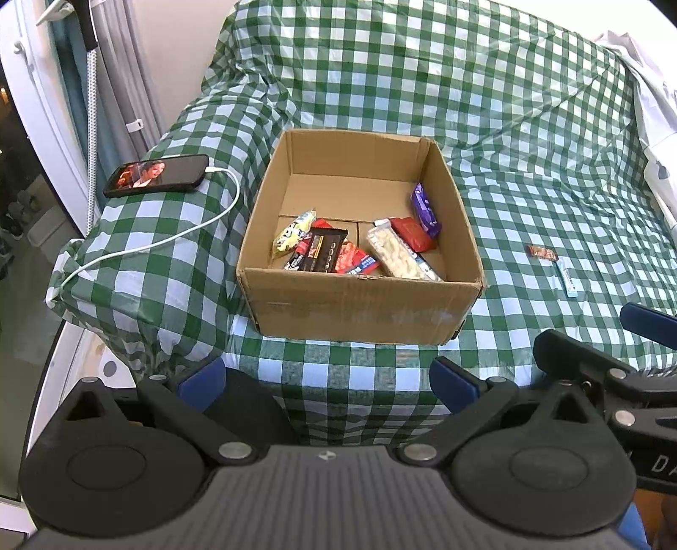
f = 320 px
(1) Which one is less deep in the scene, the thin light-blue stick at (567,279) or the open cardboard box at (360,309)?
Solution: open cardboard box
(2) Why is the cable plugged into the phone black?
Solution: It's actually white, not black.
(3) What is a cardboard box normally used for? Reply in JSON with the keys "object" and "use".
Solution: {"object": "cardboard box", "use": "storing, packing and carrying items"}
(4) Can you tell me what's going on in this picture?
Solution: A black gripper faces a seat draped in checked cloth, on which sit an open cardboard box of wrapped snacks, a phone with a cable plugged in, and a couple of small loose items.
